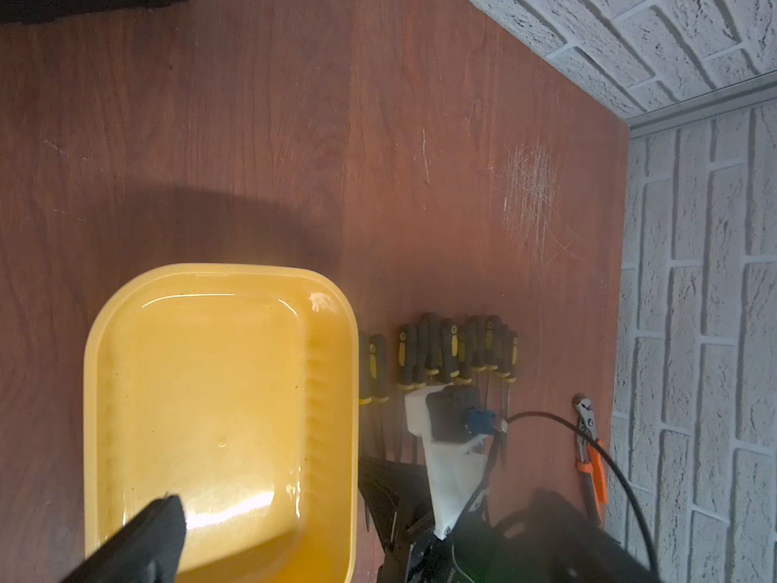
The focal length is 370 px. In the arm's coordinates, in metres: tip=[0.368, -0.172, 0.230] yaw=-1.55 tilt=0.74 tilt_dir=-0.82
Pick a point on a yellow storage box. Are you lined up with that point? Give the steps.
Yellow storage box: at (209, 385)
Going straight down, the gripper lands at: (195, 370)
Error right in the picture ≈ 0.010 m
Error up in the picture ≈ -0.011 m
Picture right, in the arm's axes = (cos(yaw), sin(yaw)) = (cos(-1.55), sin(-1.55)) = (0.021, -1.000)
Picture up, in the arm's axes = (-sin(yaw), cos(yaw)) = (1.000, 0.021)
Move = error right × picture right + error up × picture up = 0.010 × (0.021, -1.000) + (-0.011) × (1.000, 0.021) = (-0.011, -0.010) m
Goal = tip + move = (0.368, -0.172) + (-0.011, -0.010) = (0.357, -0.182) m
Length of the move = √((-0.011)² + (-0.010)²) = 0.015 m
Lined up (within 0.02 m)? 0.015 < 0.02, so yes
